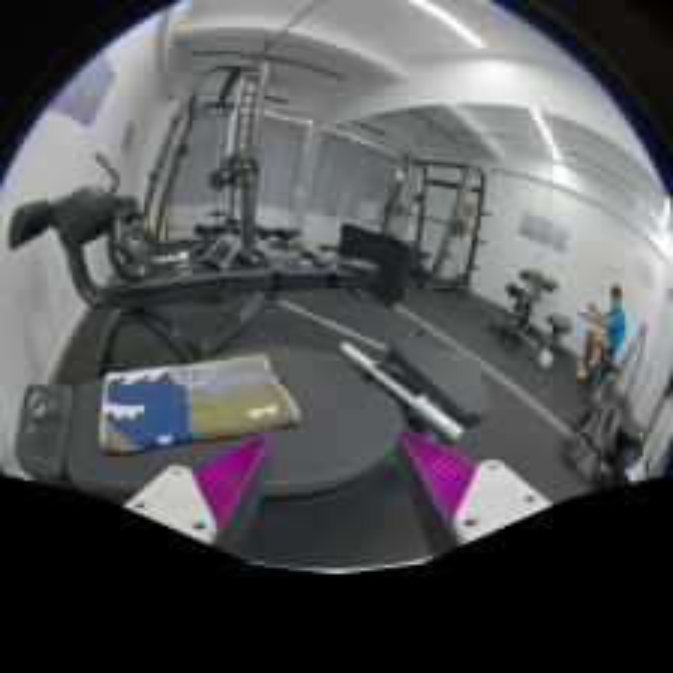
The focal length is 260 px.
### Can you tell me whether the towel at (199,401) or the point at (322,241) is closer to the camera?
the towel at (199,401)

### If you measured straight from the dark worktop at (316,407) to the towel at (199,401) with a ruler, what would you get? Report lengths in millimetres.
approximately 219 mm

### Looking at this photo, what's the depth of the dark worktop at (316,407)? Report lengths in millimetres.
approximately 489 mm

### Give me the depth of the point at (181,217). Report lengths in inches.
approximately 142.6 in

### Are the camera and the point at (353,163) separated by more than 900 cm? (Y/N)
N

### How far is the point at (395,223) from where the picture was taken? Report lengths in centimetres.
approximately 502.8 cm

